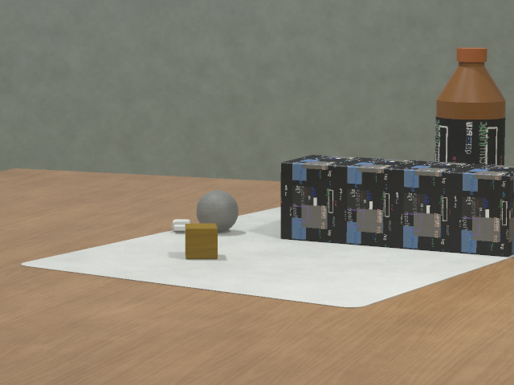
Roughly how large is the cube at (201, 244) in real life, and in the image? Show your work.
Physical span ≈ 3.0 cm
Edge pixels: (201, 224), (201, 258)
Span in the image = 258 − 224 = 34 px
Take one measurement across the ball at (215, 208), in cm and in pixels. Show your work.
Physical span ≈ 3.9 cm
Edge pixels: (199, 200), (236, 219)
Span in the image = √((236 − 199)² + (219 − 200)²) = 42 px
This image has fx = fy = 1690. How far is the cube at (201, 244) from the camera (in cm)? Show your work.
Distance from the camera = focal length × physical span ÷ span in the image = 1690 × 3.0 ÷ 34 = 149.1 cm
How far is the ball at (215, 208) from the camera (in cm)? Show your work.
Distance from the camera = focal length × physical span ÷ span in the image = 1690 × 3.9 ÷ 42 = 156.9 cm
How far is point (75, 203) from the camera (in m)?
1.79
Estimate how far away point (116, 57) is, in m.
5.01
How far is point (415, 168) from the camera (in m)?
1.50
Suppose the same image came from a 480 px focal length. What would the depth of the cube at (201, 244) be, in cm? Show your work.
Distance from the camera = focal length × physical span ÷ span in the image = 480 × 3.0 ÷ 34 = 42.4 cm
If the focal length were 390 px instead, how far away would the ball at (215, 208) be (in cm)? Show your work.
Distance from the camera = focal length × physical span ÷ span in the image = 390 × 3.9 ÷ 42 = 36.2 cm
